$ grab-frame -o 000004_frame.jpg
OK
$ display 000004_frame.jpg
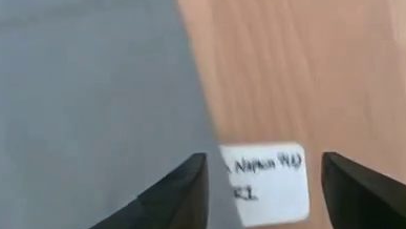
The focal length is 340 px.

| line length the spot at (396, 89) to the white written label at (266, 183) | 0.084m |
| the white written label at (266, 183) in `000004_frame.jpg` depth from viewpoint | 0.152m |
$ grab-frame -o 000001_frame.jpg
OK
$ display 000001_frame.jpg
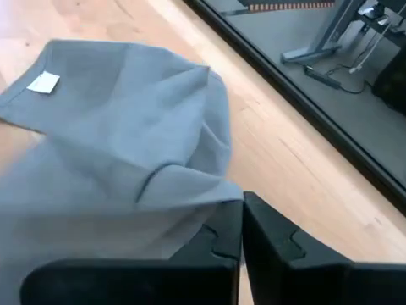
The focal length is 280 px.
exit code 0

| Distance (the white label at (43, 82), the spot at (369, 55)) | 2.609m |
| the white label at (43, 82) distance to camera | 0.311m |
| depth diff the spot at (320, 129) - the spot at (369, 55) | -1.887m |
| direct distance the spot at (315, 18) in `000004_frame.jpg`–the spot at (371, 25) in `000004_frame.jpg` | 0.031m |
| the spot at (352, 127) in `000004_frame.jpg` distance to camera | 0.161m |
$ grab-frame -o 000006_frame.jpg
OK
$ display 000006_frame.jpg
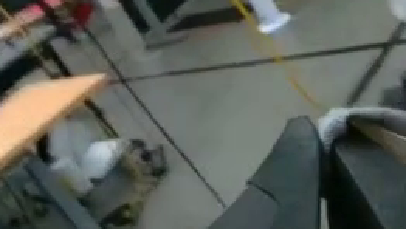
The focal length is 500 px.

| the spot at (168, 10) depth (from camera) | 5.554m |
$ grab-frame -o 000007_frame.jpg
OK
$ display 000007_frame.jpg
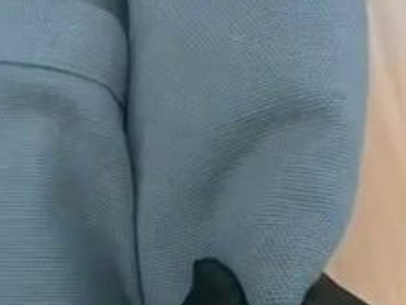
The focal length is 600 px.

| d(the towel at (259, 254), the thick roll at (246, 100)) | 0.029m |
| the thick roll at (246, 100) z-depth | 0.106m |
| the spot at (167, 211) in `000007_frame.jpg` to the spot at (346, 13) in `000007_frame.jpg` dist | 0.048m |
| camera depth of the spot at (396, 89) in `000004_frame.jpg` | 0.166m |
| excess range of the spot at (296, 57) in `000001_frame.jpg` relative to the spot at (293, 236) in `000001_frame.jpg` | 2.050m |
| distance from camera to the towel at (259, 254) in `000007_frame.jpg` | 0.091m |
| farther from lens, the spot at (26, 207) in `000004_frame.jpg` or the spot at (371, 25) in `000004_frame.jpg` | the spot at (371, 25) in `000004_frame.jpg` |
